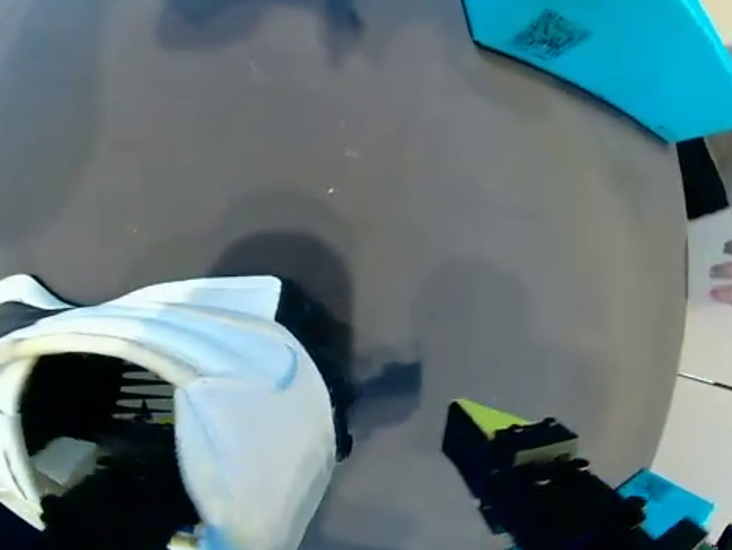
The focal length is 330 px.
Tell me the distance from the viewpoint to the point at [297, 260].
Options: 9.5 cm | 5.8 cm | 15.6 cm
15.6 cm
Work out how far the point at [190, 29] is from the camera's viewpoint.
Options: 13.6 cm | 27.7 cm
13.6 cm
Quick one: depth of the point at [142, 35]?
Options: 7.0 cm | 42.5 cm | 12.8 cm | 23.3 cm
12.8 cm
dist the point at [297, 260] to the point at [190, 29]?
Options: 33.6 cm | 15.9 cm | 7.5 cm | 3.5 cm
15.9 cm
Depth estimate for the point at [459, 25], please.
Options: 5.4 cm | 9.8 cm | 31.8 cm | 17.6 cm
17.6 cm
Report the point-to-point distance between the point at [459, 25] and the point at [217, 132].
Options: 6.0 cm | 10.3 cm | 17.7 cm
17.7 cm
